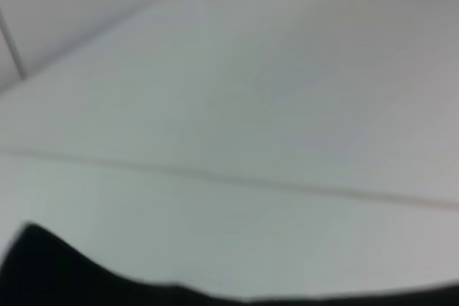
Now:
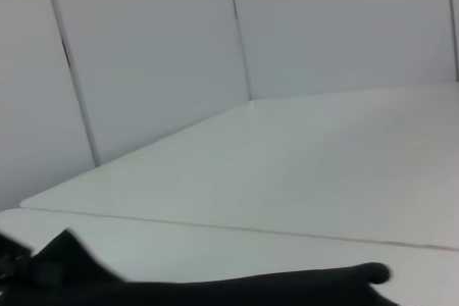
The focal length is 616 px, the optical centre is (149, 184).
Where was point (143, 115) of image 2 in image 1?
[69, 11]
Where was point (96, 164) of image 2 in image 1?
[21, 76]
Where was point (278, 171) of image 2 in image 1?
[219, 81]
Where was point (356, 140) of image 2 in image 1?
[305, 33]
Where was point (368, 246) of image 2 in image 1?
[316, 191]
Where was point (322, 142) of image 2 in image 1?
[268, 37]
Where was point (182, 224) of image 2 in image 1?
[111, 162]
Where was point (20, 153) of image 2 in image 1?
out of view
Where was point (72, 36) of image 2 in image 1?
out of view
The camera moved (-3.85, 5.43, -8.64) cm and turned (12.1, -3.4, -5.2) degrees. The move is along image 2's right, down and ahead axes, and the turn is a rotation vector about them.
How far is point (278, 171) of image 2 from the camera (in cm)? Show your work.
In image 1: (219, 81)
Lens distortion: small
With the camera's turn undone = (219, 81) rotated by (-12.1, 3.4, 5.2) degrees = (259, 220)
Disparity in y = 220 - 171 = 49 px
Pixels from centre = 220 - 184 = 36 px
Depth = (focal length * move down - pixels from centre * move ahead) / disparity = (616 * 5.43 - 36 * (-8.64)) / 49 = (3344.88 - (-311.04)) / 49 = 3655.92 / 49 = 74.6 cm
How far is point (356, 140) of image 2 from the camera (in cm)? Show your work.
In image 1: (305, 33)
Lens distortion: small
With the camera's turn undone = (305, 33) rotated by (-12.1, 3.4, 5.2) degrees = (347, 181)
Disparity in y = 181 - 140 = 41 px
Pixels from centre = 181 - 184 = -3 px
Depth = (focal length * move down - pixels from centre * move ahead) / disparity = (616 * 5.43 - (-3) * (-8.64)) / 41 = (3344.88 - 25.92) / 41 = 3318.96 / 41 = 81.0 cm
